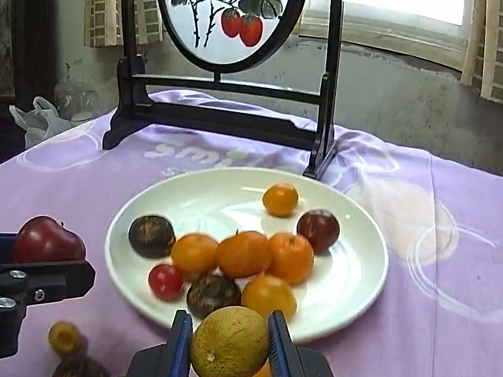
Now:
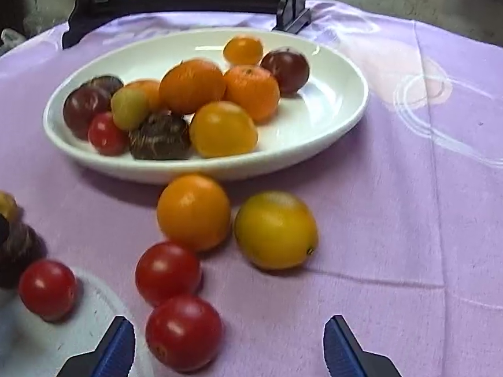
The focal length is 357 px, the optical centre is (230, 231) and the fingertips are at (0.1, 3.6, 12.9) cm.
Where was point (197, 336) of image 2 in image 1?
out of view
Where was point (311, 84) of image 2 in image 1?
[340, 243]
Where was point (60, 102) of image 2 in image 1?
[117, 234]
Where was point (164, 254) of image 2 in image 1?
out of view
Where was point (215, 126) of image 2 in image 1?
[264, 299]
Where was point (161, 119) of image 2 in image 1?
[216, 282]
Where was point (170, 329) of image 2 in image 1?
out of view
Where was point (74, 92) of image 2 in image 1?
[131, 227]
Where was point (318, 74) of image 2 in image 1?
[347, 236]
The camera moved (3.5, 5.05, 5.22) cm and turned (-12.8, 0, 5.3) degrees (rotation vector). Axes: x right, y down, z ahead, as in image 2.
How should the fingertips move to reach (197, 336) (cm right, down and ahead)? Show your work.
Same point in image 1: out of view, so can't triangulate
Estimated depth ≈ 12.9 cm
Right of the camera = (x - centre x) * depth / focal length = (197 - 230) * 12.9 / 357 = -1.2 cm
Down from the camera = (y - centre y) * depth / focal length = (336 - 231) * 12.9 / 357 = 3.8 cm
Offset = (right, down, depth) - fingertips = (-1.2, 3.8, 12.9) - (0.1, 3.6, 12.9) = (-1.3, 0.2, 0.0) cm
Would the fingertips close on that exact spot? yes
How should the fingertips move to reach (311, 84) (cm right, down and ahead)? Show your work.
Same point in image 1: (340, 243)
Lens distortion: too large to triangulate
Estimated depth ≈ 28.5 cm
Right of the camera ≈ 7.1 cm
Down from the camera ≈ -12.7 cm
Offset = (right, down, depth) - fingertips = (7.1, -12.7, 28.5) - (0.1, 3.6, 12.9) = (7.0, -16.3, 15.6) cm
Would the fingertips close on that exact spot? no
